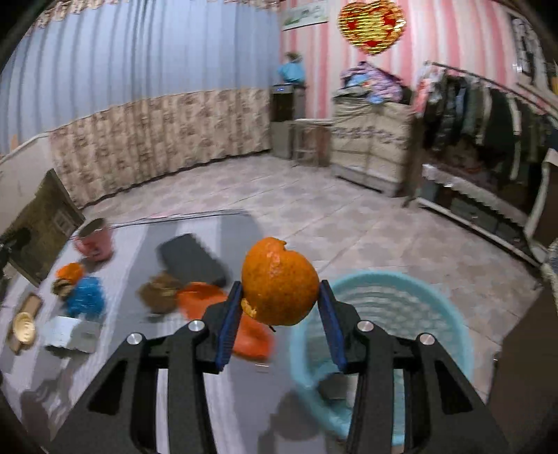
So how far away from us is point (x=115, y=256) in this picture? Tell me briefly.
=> Maybe 0.35 meters.
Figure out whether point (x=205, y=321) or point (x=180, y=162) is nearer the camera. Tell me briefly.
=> Pretty sure it's point (x=205, y=321).
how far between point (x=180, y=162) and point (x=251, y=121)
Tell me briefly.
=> Somewhere around 1.09 meters.
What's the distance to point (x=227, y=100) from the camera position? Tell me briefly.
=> Maybe 2.27 meters.
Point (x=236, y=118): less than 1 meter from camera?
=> No.
